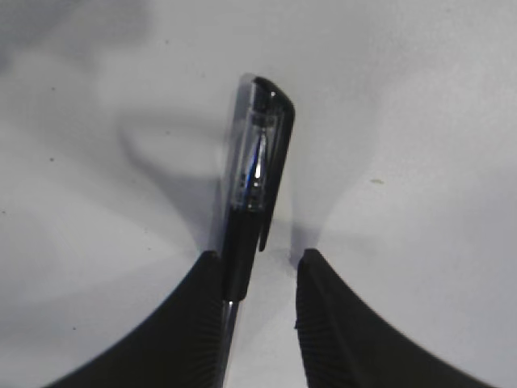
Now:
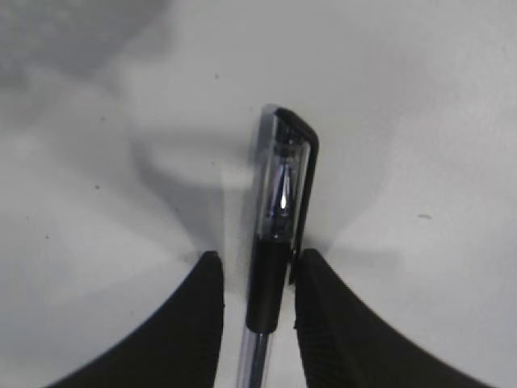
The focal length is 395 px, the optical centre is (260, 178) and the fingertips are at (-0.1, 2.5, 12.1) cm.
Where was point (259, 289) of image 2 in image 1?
[231, 258]
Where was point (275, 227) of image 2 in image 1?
[250, 197]
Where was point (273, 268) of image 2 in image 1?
[246, 237]
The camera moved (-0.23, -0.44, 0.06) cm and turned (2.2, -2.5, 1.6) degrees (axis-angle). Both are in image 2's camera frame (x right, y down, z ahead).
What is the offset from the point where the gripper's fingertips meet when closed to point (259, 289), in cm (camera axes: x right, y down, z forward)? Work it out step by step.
Same point in image 1: (231, 258)
Lens distortion: small
With the camera's turn undone = (231, 258) rotated by (-2.2, 2.5, -1.6) degrees = (251, 274)
Disparity in y = 274 − 289 = -15 px
Pixels from centre = 274 − 178 = 96 px
Depth = (focal length × move down − pixels from centre × move ahead) ÷ disparity = (395 × (-0.44) − 96 × 0.06) ÷ (-15) = (-173.8 − 5.76) ÷ (-15) = -179.56 ÷ (-15) = 12.0 cm
Right of the camera = (x − centre x) × depth ÷ focal length = (259 − 260) × 12.0 ÷ 395 = 0.0 cm
Down from the camera = (y − centre y) × depth ÷ focal length = (289 − 178) × 12.0 ÷ 395 = 3.4 cm
From the fingertips = (right, down, depth) − fingertips = (0.0, 3.4, 12.0) − (-0.1, 2.5, 12.1) = (0.1, 0.9, -0.1) cm
Is that point where the fingertips would close? yes
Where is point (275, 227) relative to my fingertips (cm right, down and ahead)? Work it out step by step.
Same point in image 1: (250, 197)
Lens distortion: small
With the camera's turn undone = (250, 197) rotated by (-2.2, 2.5, -1.6) degrees = (268, 212)
Disparity in y = 212 − 227 = -15 px
Pixels from centre = 212 − 178 = 34 px
Depth = (focal length × move down − pixels from centre × move ahead) ÷ disparity = (395 × (-0.44) − 34 × 0.06) ÷ (-15) = (-173.8 − 2.04) ÷ (-15) = -175.84 ÷ (-15) = 11.7 cm
Right of the camera = (x − centre x) × depth ÷ focal length = (275 − 260) × 11.7 ÷ 395 = 0.4 cm
Down from the camera = (y − centre y) × depth ÷ focal length = (227 − 178) × 11.7 ÷ 395 = 1.5 cm
From the fingertips = (right, down, depth) − fingertips = (0.4, 1.5, 11.7) − (-0.1, 2.5, 12.1) = (0.5, -1.0, -0.4) cm
Is that point where the fingertips would close? maybe
